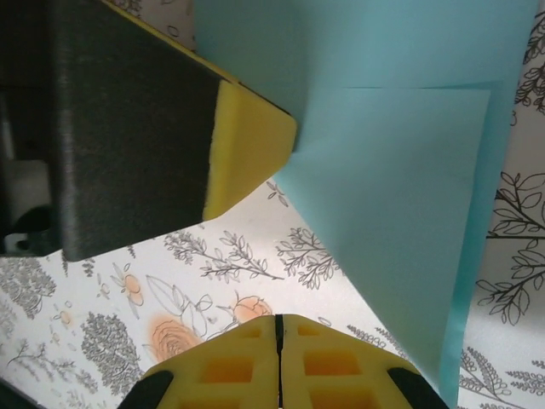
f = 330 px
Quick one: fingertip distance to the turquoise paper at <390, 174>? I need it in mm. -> 56 mm
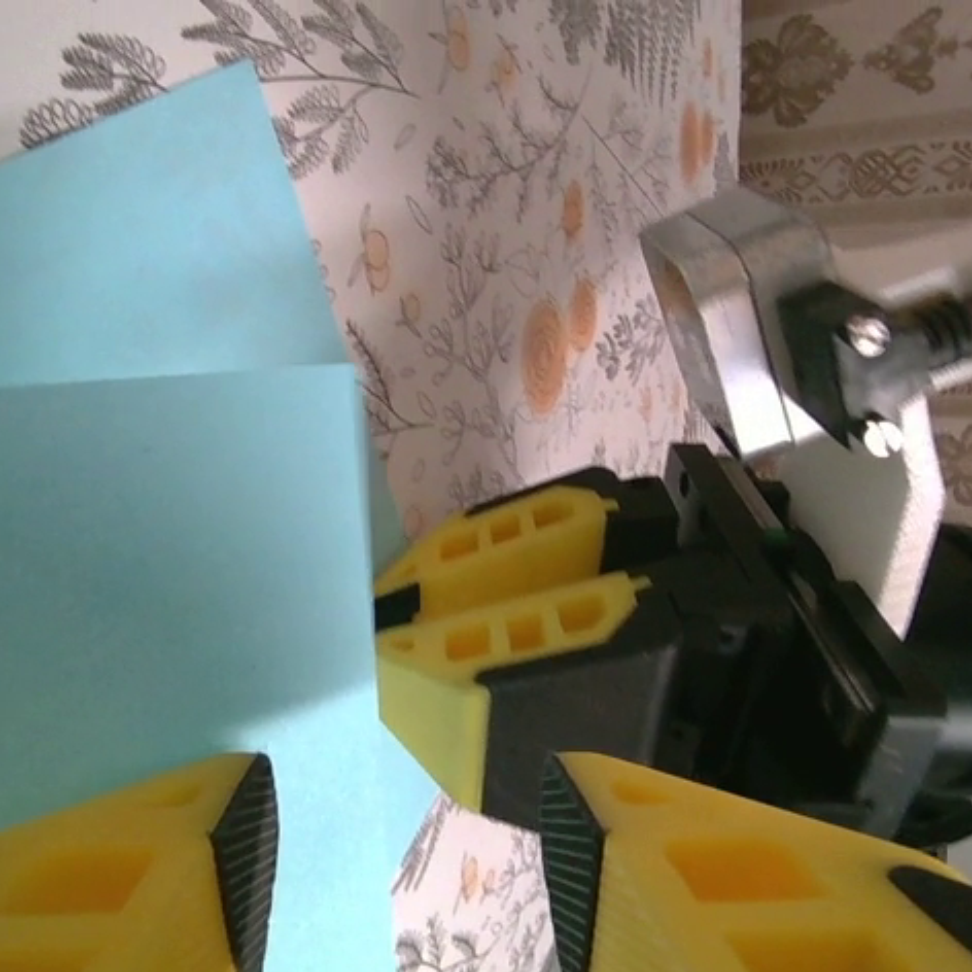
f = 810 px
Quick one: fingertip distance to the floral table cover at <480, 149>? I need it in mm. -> 186 mm
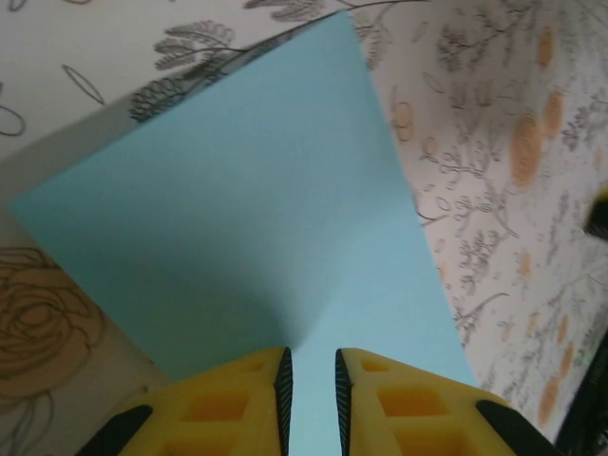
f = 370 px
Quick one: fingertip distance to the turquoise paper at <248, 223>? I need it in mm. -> 39 mm
